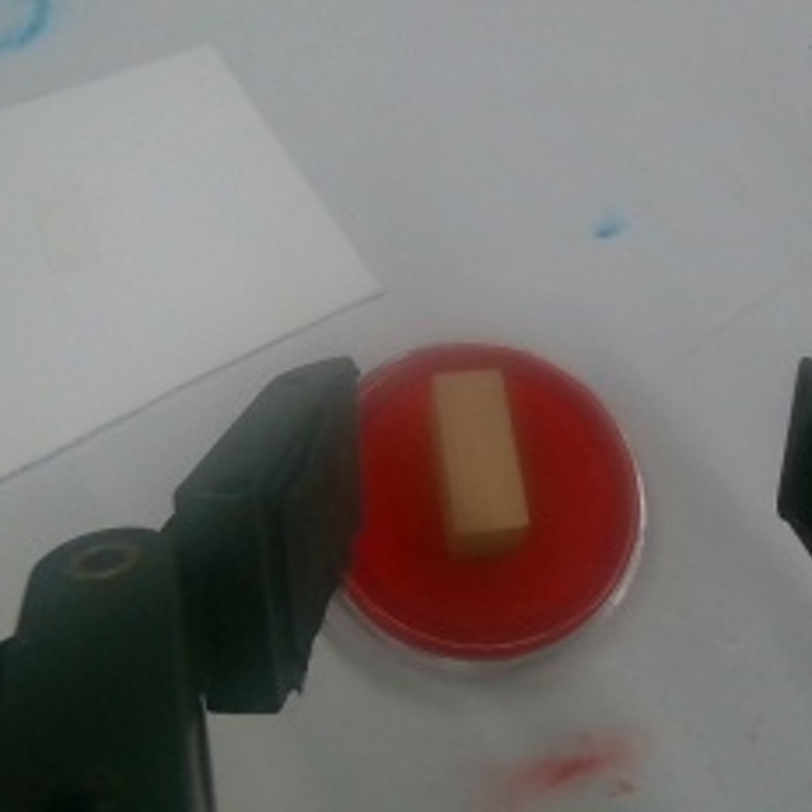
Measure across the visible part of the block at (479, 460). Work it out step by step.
Real span ≈ 1.7 cm
Edges: (440, 467), (519, 455)
Span in the image = √((519 − 440)² + (467 − 455)²) = 80 px
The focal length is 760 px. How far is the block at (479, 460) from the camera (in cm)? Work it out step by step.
Distance from the camera = focal length × real span ÷ span in the image = 760 × 1.7 ÷ 80 = 16.1 cm
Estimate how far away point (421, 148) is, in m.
0.235
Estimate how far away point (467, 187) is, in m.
0.232
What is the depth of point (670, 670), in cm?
18.0
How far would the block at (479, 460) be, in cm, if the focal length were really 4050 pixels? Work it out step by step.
Distance from the camera = focal length × real span ÷ span in the image = 4050 × 1.7 ÷ 80 = 86.1 cm
